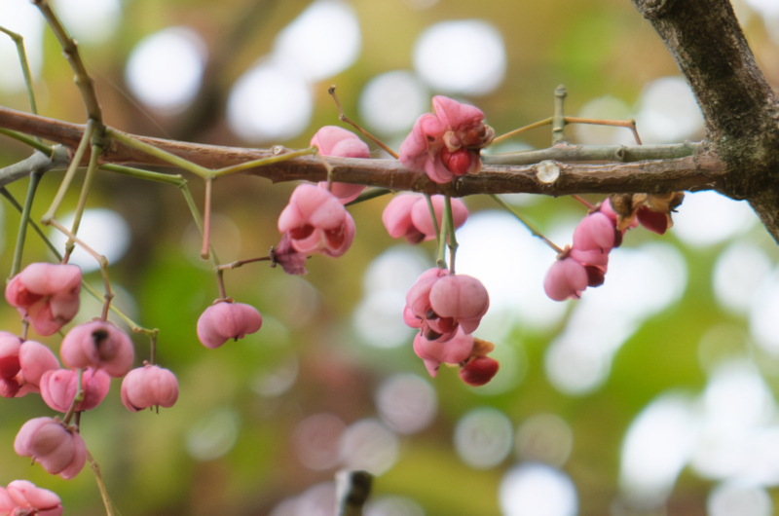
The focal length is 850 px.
The pale pink flower-like fruit at x=446, y=140 is roughly 1.3 centimetres across.
The estimated depth of the thin stem at x=84, y=195 from the camera is 10.4 centimetres.
In camera coordinates, the pale pink flower-like fruit at x=446, y=140 has a depth of 11.9 centimetres.
